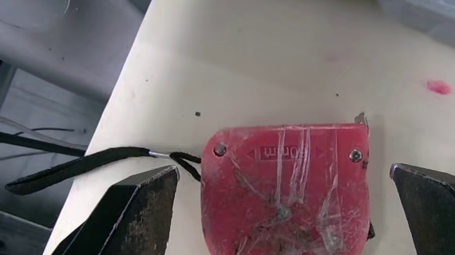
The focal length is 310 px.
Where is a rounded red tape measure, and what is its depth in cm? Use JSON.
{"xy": [287, 205], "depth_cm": 9.5}
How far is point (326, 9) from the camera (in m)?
0.12
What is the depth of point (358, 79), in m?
0.12
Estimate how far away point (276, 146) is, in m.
0.10
